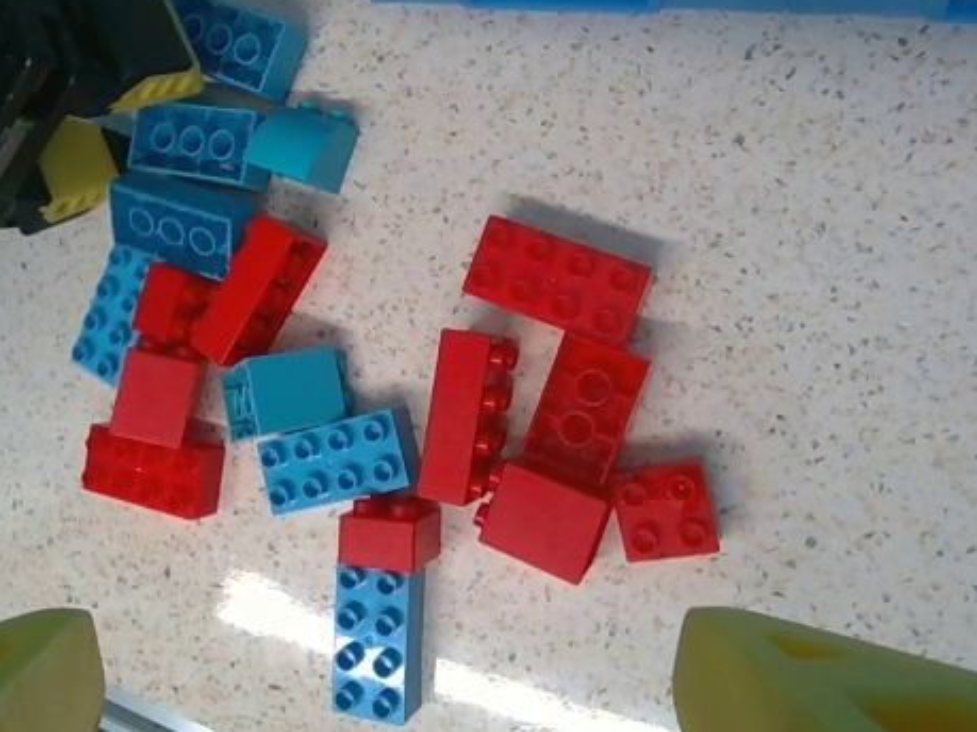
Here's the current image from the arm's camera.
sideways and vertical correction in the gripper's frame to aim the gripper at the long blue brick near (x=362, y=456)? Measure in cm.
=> left: 0.7 / down: 11.8
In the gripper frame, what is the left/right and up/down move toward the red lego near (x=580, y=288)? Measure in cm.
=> right: 7.2 / down: 4.5
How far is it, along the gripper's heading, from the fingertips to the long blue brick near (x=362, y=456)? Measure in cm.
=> 21.1
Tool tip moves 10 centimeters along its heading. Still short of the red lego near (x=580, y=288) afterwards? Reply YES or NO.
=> YES
